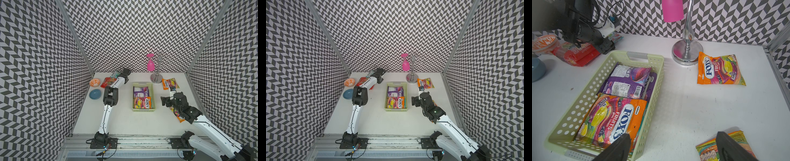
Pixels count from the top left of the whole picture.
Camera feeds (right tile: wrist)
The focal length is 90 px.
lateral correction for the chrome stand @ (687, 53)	right
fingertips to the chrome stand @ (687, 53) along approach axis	370 millimetres
